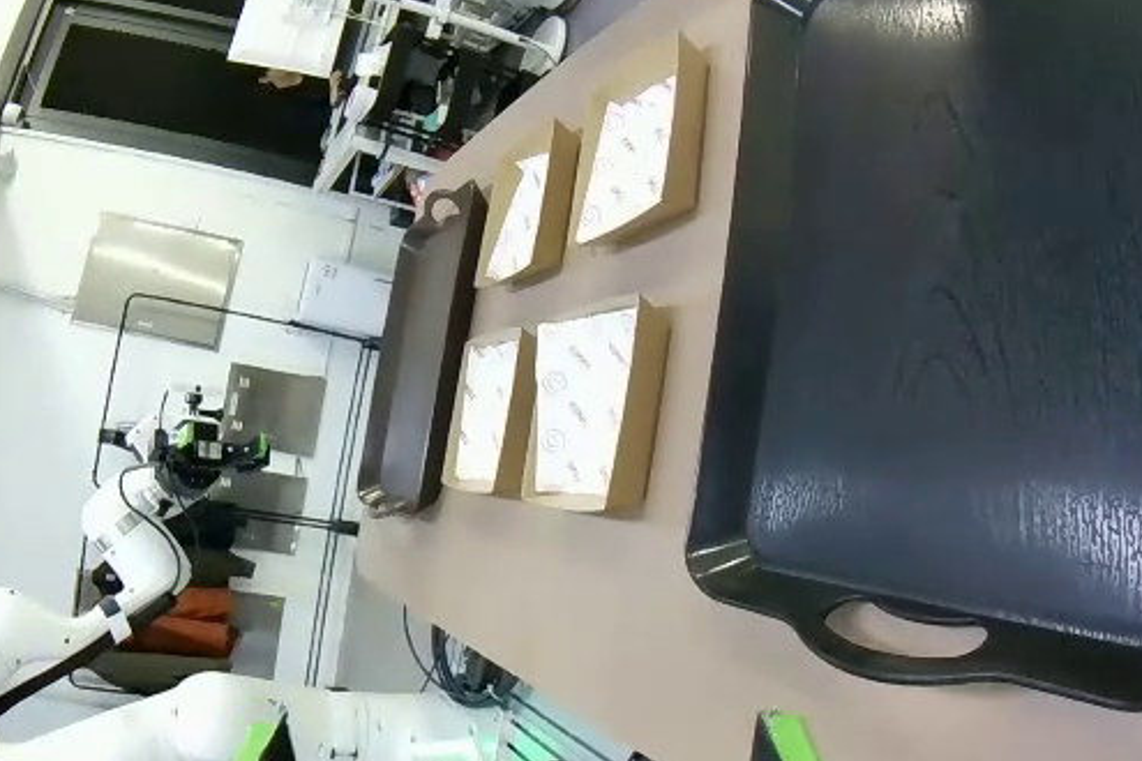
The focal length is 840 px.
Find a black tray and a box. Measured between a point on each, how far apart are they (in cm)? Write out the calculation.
Black tray: pixel (444, 310), depth ≈ 93.7 cm
Box: pixel (598, 358), depth ≈ 58.1 cm
Difference in the image plane ≈ 18.0 cm
Depth difference = 93.7 − 58.1 = 35.6 cm
Distance = √(difference in the image plane² + depth difference²) = √(18.0² + 35.6²) = 39.9 cm
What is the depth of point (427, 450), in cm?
88.4
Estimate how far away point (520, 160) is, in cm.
78.8
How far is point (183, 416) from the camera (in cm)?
101.9
